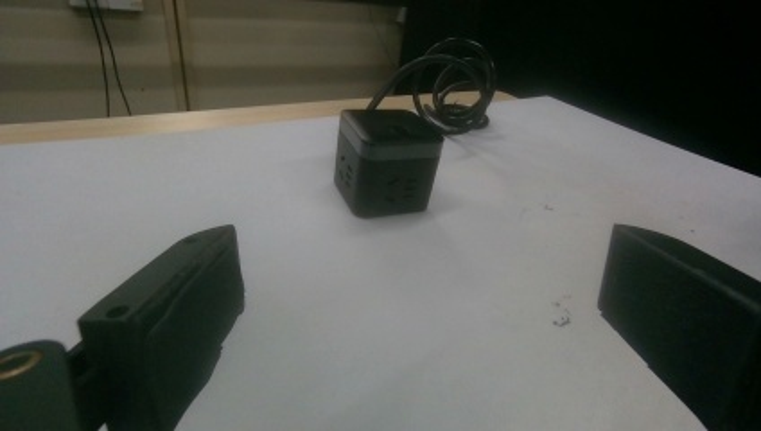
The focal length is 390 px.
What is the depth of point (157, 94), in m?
1.307
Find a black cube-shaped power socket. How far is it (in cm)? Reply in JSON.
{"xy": [390, 142], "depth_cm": 24.4}
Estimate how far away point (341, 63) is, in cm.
164.0
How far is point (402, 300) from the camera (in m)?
0.212
